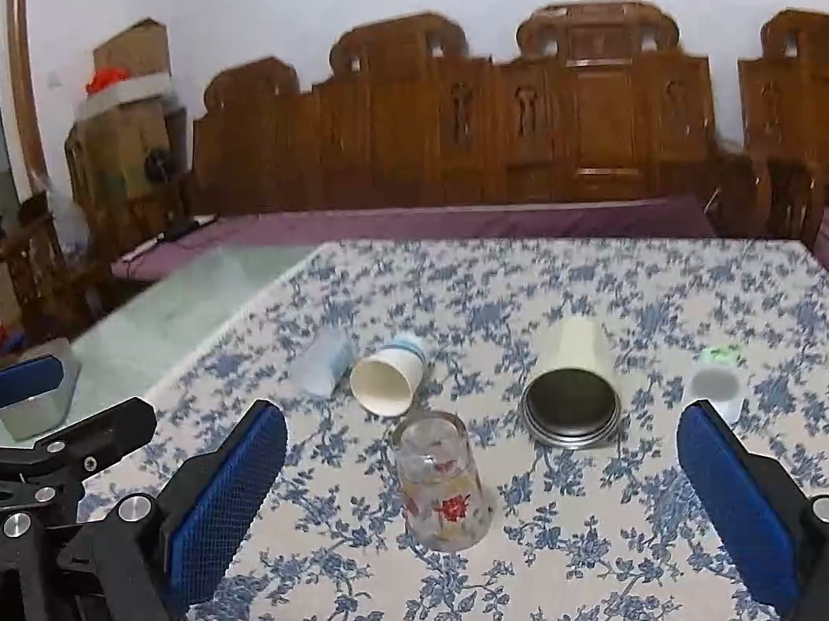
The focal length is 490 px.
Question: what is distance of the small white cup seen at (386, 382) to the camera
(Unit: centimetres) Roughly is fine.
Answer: 49 cm

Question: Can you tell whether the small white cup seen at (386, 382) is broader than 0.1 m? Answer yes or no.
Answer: No

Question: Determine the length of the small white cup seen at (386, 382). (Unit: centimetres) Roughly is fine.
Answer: 9 cm

